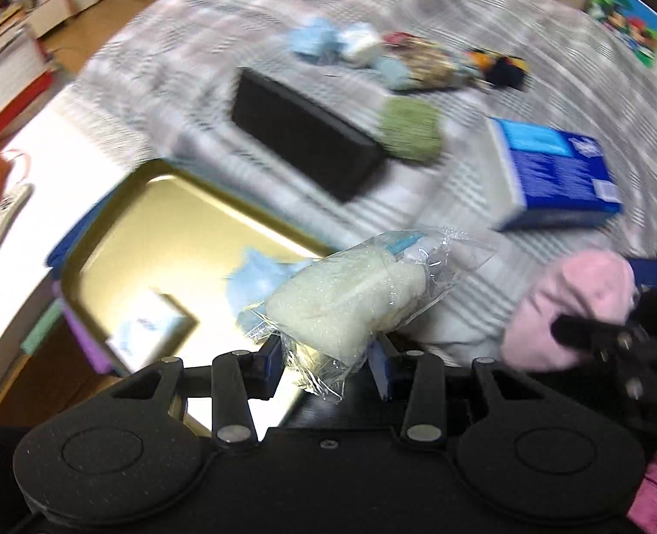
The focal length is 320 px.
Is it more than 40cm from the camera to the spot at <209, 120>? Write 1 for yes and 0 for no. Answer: 0
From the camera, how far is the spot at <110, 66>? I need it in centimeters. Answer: 37.0cm
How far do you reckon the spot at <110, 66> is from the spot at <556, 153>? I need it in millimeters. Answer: 641mm
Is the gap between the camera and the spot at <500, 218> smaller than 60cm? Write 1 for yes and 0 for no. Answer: 1
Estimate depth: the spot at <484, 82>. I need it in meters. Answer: 0.336m
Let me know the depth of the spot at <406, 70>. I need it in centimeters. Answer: 30.6cm
